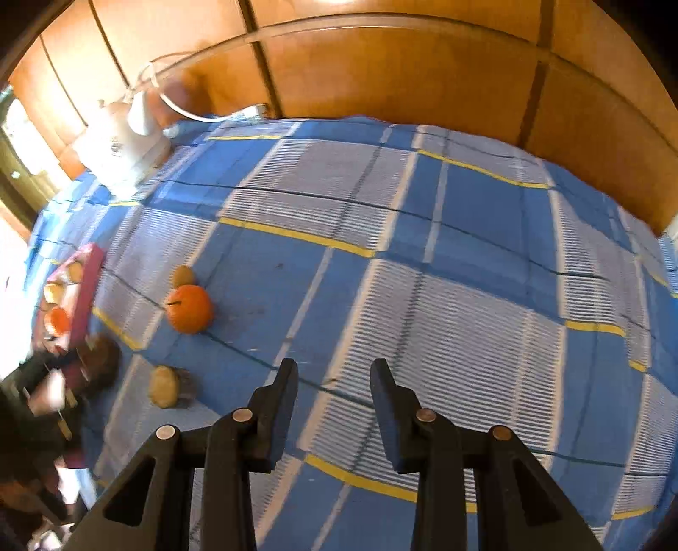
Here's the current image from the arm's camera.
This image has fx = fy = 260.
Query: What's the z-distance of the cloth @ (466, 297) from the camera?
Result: 17.9 centimetres
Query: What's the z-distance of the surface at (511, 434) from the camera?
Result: 6.4 centimetres
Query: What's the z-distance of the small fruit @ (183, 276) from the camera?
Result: 20.4 centimetres
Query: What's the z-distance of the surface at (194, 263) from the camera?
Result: 23.0 centimetres
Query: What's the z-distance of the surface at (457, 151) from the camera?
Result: 25.2 centimetres
